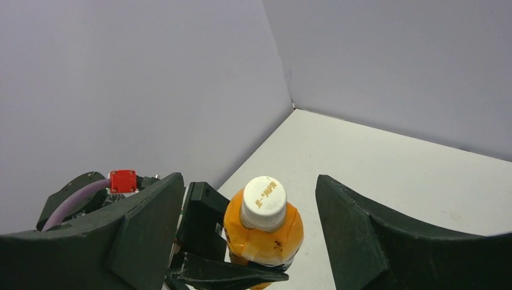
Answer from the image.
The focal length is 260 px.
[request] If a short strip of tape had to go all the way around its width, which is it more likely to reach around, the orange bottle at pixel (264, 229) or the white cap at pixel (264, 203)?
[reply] the white cap
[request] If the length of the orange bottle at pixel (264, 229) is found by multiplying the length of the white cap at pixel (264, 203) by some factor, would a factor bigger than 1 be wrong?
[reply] no
